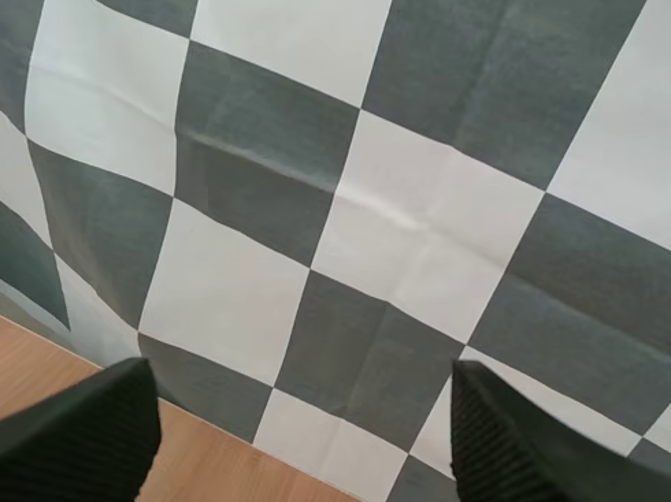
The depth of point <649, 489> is 0.06 m.
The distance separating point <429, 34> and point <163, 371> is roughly 0.45 m.
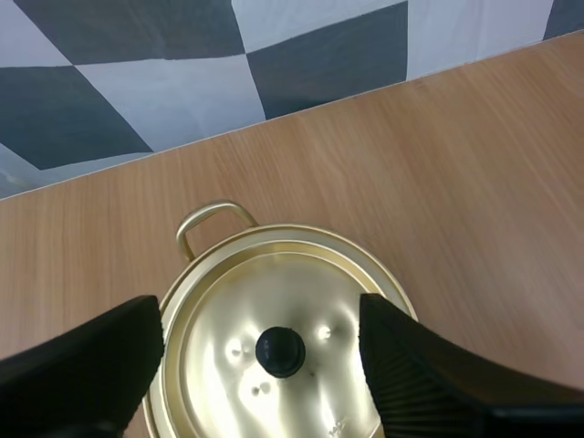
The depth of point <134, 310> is 0.10 m.
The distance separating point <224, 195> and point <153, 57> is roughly 0.14 m.
